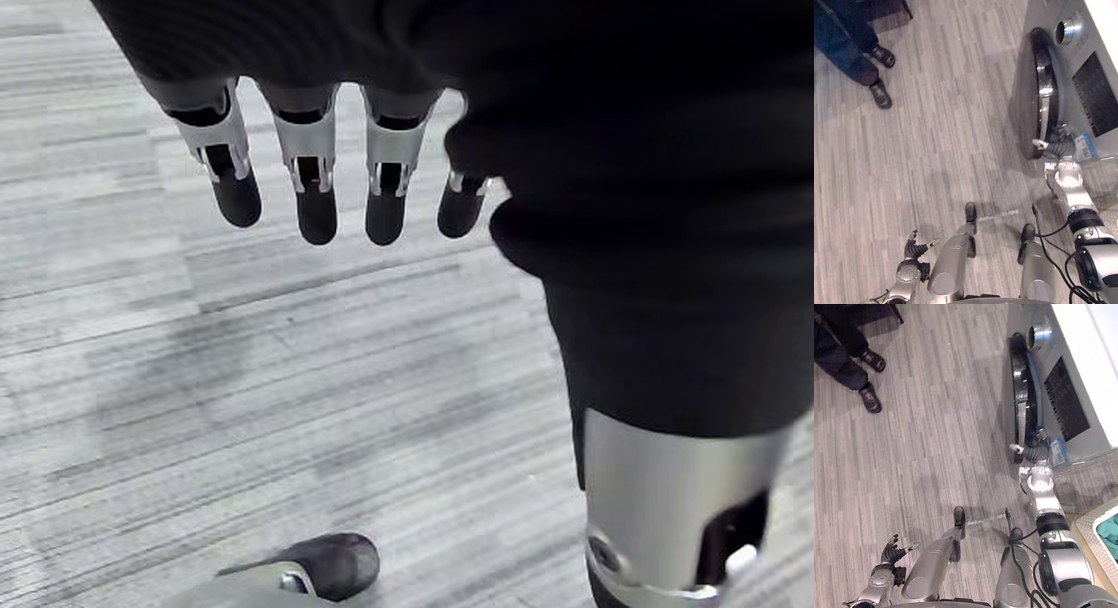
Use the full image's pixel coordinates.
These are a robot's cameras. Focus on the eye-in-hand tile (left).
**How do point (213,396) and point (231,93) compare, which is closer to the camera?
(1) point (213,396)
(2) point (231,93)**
2

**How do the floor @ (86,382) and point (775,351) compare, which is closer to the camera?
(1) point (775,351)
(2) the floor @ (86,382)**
1

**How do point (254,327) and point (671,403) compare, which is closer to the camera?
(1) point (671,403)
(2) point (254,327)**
1

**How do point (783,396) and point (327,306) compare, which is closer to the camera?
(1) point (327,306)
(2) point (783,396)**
2

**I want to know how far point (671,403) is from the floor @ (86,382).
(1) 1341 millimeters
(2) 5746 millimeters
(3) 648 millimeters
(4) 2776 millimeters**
3

